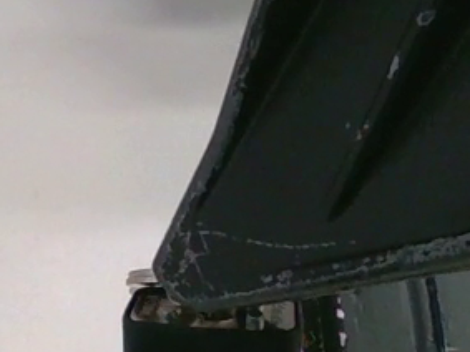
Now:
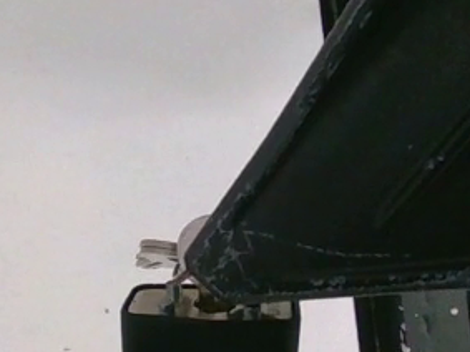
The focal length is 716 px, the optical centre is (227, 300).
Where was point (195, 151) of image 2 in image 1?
hidden
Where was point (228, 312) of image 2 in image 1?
moved
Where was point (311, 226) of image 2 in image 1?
moved
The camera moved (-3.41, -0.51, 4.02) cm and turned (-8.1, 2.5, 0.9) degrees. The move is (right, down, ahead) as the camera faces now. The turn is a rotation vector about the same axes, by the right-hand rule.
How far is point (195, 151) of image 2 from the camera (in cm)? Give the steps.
In image 1: hidden, so can't triangulate
Estimated depth ≈ 31.1 cm
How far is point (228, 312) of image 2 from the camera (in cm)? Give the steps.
In image 1: it moved, so can't triangulate
Estimated depth ≈ 13.3 cm
